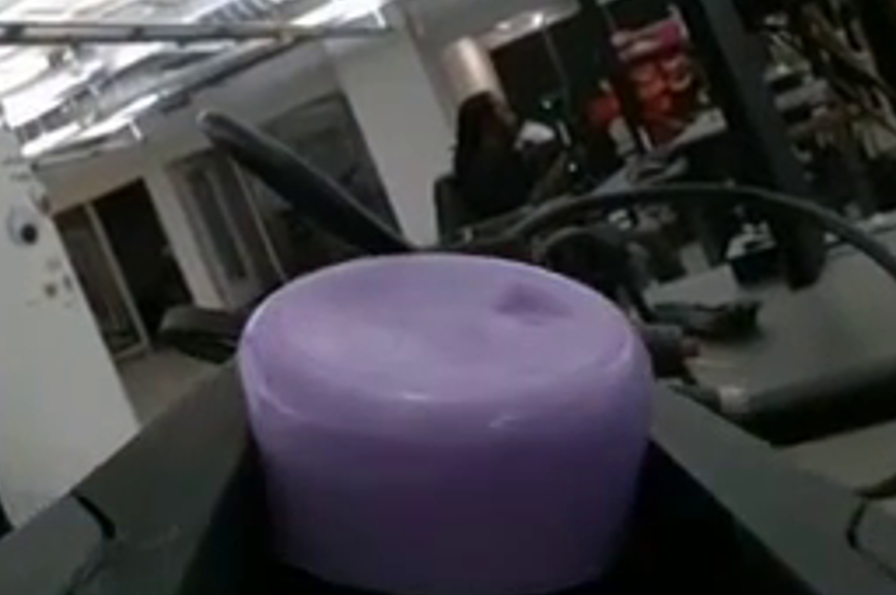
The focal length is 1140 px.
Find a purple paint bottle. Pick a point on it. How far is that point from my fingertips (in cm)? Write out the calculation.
Where the fingertips would meet: at (432, 401), depth ≈ 10.9 cm
Purple paint bottle: at (442, 365), depth ≈ 8.3 cm
Forward = object depth - fingertip depth = 8.3 - 10.9 = -2.6 cm
Right of the fingertips ≈ -0.2 cm
Down from the fingertips ≈ -0.7 cm
Straight-line distance = √(forward² + right² + down²) = √((-2.6)² + (-0.2)² + (-0.7)²) = 2.7 cm
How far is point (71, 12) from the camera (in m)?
4.916
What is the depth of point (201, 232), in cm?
534.4
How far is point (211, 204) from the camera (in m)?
5.380
